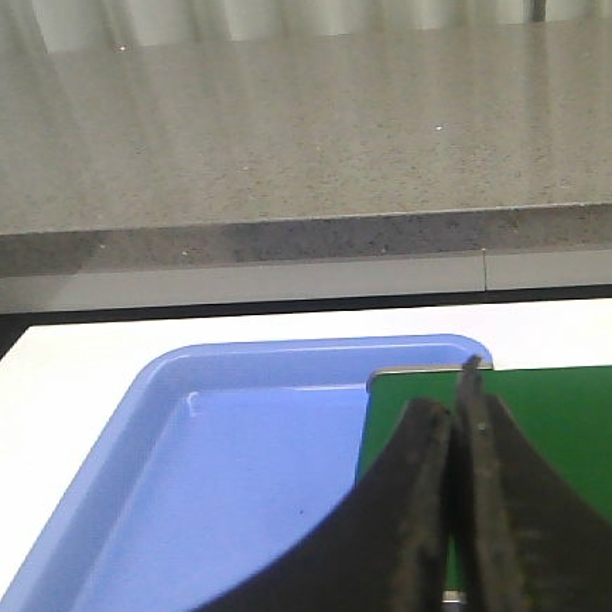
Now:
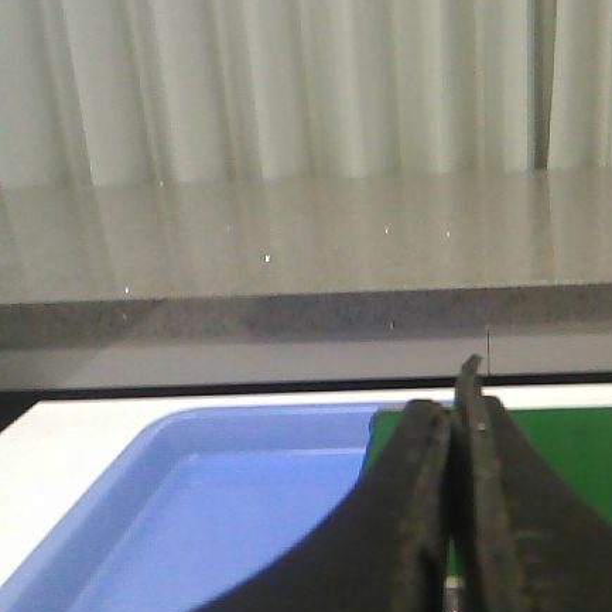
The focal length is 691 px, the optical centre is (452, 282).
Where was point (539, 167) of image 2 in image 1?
[536, 18]
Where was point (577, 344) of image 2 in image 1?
[576, 261]
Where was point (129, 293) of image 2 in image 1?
[103, 220]
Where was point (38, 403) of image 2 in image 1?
[30, 329]
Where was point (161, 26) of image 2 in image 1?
out of view
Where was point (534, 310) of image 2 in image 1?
[533, 230]
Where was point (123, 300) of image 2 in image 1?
[98, 230]
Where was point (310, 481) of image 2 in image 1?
[311, 425]
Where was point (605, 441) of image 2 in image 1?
[605, 411]
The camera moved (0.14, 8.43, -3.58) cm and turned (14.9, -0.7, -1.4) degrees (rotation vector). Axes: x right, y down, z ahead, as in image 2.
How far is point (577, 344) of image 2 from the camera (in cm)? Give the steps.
Match in image 1: (576, 261)
Lens distortion: small
With the camera's turn undone = (576, 261) rotated by (-14.9, 0.7, 1.4) degrees = (587, 447)
Disparity in y = 447 - 344 = 103 px
Pixels from centre = 447 - 282 = 165 px
Depth = (focal length * move down - pixels from centre * move ahead) / disparity = (691 * 8.43 - 165 * (-3.58)) / 103 = (5825.13 - (-590.7)) / 103 = 6415.83 / 103 = 62.3 cm
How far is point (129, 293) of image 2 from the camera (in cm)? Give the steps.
Match in image 1: (103, 220)
Lens distortion: small
With the camera's turn undone = (103, 220) rotated by (-14.9, 0.7, 1.4) degrees = (110, 392)
Disparity in y = 392 - 293 = 99 px
Pixels from centre = 392 - 282 = 110 px
Depth = (focal length * move down - pixels from centre * move ahead) / disparity = (691 * 8.43 - 110 * (-3.58)) / 99 = (5825.13 - (-393.8)) / 99 = 6218.93 / 99 = 62.8 cm
